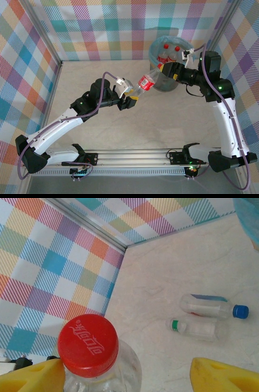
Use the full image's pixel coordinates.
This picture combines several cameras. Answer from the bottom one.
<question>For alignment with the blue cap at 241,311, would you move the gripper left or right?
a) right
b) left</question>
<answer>a</answer>
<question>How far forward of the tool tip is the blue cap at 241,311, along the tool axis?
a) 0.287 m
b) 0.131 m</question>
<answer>a</answer>
